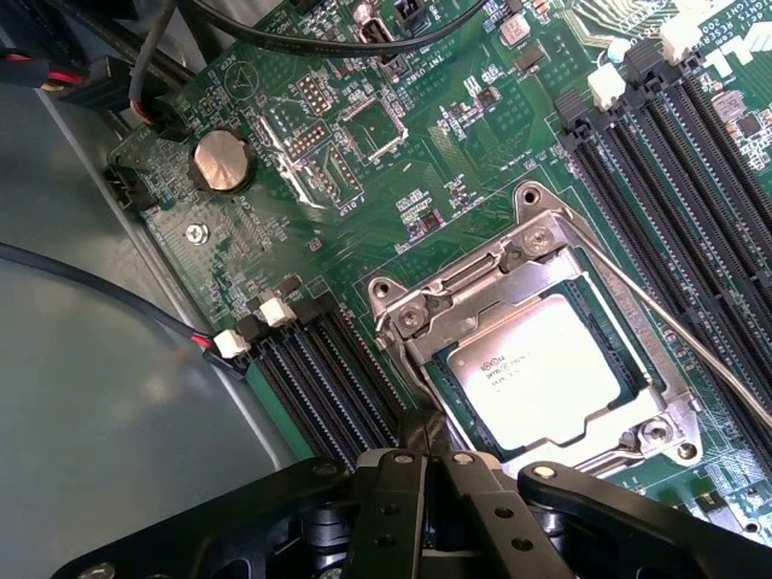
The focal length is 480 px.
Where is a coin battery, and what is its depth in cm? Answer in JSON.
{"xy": [222, 161], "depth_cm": 16.0}
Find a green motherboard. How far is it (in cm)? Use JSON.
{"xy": [399, 158], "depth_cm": 15.3}
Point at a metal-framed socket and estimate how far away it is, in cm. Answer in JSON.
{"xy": [528, 246], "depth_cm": 14.3}
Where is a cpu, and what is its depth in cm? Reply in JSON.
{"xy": [547, 364], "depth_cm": 14.6}
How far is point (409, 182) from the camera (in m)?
0.153
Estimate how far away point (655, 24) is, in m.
0.133
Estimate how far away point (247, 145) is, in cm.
16.0
